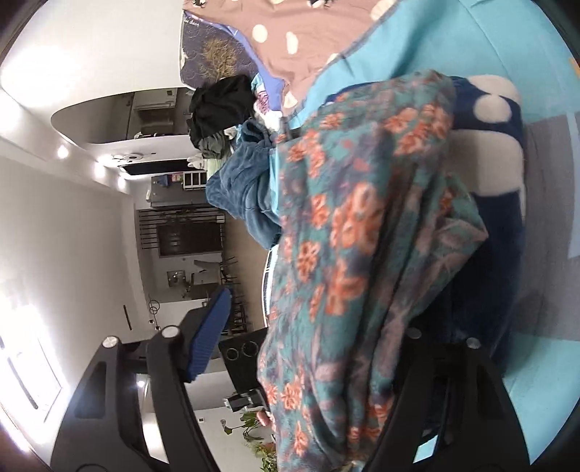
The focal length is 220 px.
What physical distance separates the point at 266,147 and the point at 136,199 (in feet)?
15.118

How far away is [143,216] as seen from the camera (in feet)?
13.820

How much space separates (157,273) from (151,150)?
10.612 ft

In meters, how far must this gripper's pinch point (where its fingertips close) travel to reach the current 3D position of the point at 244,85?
0.822

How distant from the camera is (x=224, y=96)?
0.748m

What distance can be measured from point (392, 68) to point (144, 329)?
5325mm

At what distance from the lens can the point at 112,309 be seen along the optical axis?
280.8 cm

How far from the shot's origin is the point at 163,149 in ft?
8.424

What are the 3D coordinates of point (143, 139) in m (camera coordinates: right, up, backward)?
(-1.853, 1.152, -2.198)

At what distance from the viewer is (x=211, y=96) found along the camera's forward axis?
0.770 metres

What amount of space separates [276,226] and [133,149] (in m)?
2.851

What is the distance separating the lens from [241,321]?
167.06 inches

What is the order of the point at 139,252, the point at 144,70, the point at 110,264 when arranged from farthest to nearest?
the point at 139,252 → the point at 110,264 → the point at 144,70

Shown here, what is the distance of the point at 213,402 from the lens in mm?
3274

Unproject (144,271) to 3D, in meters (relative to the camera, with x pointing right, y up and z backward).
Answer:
(-3.399, -0.964, -4.311)

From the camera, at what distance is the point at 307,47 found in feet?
1.221

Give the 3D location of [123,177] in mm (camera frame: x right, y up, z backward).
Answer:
(-3249, 1021, -3342)

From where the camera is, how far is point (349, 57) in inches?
10.92

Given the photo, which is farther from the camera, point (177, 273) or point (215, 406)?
point (177, 273)

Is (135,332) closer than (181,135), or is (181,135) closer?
(181,135)

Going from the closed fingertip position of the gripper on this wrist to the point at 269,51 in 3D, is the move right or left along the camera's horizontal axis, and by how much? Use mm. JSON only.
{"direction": "left", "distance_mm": 61}

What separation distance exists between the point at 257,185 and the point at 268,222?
0.123 meters

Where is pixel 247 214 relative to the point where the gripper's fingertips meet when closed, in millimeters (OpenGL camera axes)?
(-138, 89, -578)

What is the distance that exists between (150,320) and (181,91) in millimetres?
4696

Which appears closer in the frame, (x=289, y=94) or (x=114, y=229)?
(x=289, y=94)

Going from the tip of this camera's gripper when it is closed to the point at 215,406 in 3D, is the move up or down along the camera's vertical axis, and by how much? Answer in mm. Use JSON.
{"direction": "down", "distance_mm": 3532}

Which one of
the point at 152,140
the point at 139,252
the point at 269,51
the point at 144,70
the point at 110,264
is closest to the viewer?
the point at 269,51
